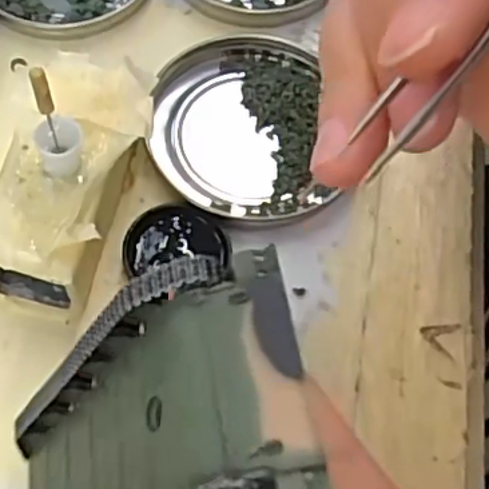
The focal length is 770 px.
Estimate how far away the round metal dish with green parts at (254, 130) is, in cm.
28.5
